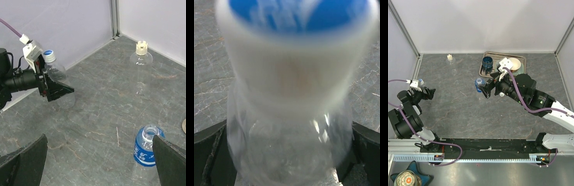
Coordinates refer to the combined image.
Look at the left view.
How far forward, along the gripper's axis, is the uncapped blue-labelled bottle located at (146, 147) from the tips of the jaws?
3.9in
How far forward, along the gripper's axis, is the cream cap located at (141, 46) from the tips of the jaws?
15.9in
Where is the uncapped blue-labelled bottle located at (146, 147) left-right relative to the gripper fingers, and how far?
3.4in right
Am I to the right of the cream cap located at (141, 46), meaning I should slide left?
no
